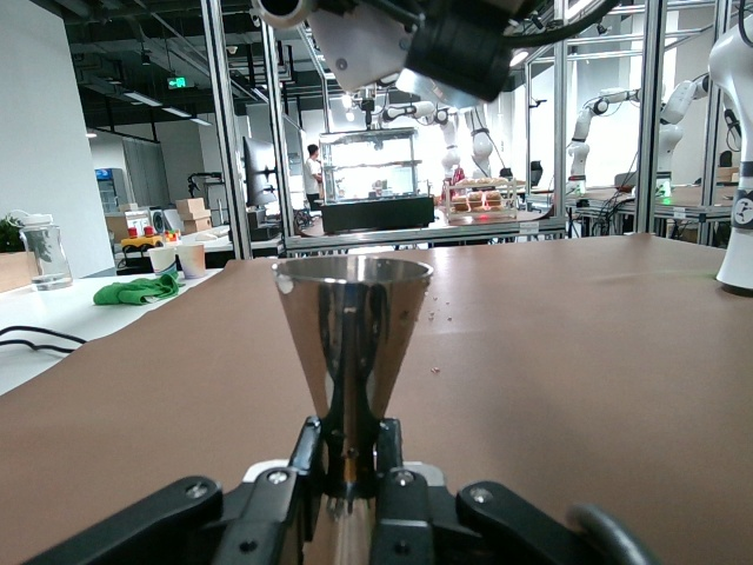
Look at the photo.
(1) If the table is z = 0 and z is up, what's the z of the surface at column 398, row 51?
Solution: ~267 mm.
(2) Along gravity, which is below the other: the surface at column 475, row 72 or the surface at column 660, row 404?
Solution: The surface at column 660, row 404.
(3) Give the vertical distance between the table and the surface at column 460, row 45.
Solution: ~262 mm.
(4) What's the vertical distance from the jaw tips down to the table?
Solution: ~98 mm.
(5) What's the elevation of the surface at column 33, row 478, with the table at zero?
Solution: ~0 mm.
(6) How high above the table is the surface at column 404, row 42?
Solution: ~271 mm.
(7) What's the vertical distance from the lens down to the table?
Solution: ~193 mm.
